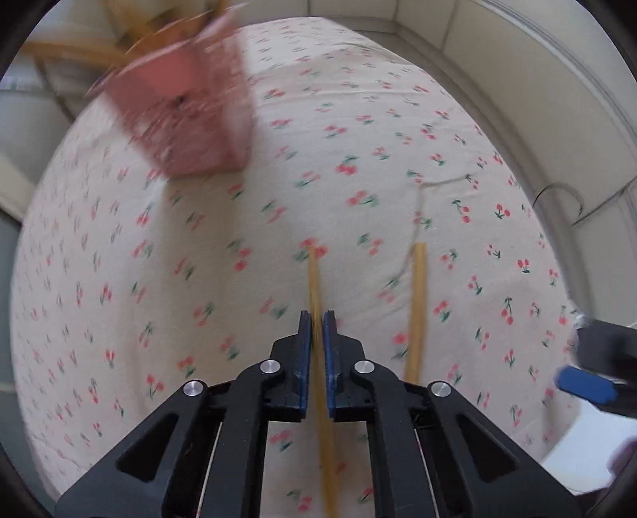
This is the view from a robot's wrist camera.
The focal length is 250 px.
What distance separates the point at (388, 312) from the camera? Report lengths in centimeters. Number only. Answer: 12.8
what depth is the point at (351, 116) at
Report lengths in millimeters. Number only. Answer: 174
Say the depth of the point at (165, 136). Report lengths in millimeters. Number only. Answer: 113
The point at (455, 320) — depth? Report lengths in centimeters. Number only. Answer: 12.6
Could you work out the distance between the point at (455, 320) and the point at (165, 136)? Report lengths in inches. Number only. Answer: 8.1
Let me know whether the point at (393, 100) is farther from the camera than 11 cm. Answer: yes
